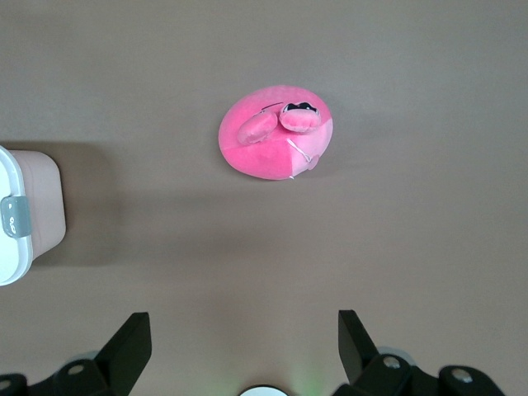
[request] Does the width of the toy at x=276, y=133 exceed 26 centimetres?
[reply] No
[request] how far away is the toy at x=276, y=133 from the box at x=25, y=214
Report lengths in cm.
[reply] 40.3
